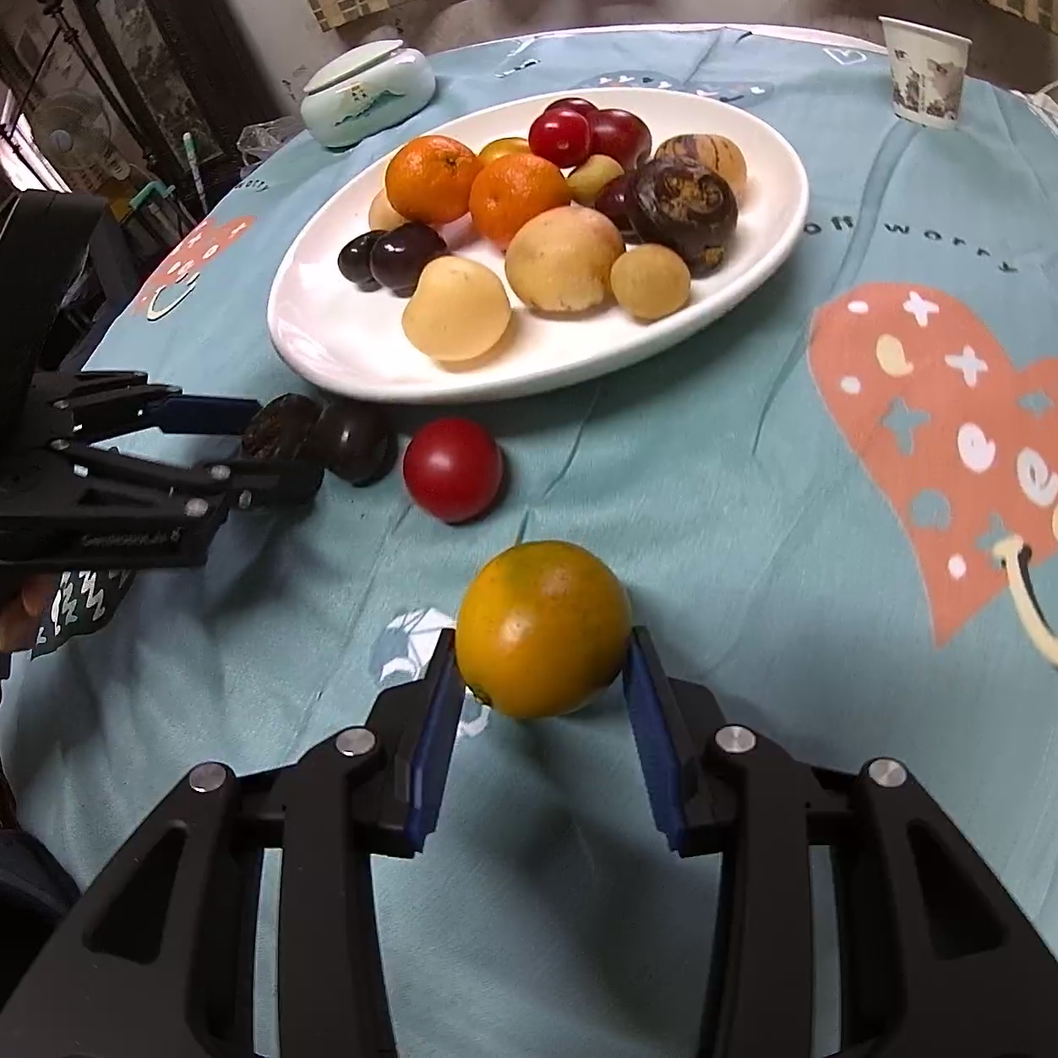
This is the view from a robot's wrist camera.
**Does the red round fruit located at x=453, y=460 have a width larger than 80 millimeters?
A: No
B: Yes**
A: No

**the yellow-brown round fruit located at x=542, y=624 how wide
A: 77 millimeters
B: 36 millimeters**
B: 36 millimeters

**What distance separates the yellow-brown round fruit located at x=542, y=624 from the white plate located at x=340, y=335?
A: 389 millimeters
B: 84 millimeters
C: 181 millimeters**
C: 181 millimeters

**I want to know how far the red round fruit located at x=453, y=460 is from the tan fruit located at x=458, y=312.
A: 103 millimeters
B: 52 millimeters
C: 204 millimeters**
B: 52 millimeters

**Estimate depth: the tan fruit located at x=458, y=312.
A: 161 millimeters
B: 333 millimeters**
A: 161 millimeters

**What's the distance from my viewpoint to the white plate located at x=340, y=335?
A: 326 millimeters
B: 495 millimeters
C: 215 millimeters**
C: 215 millimeters

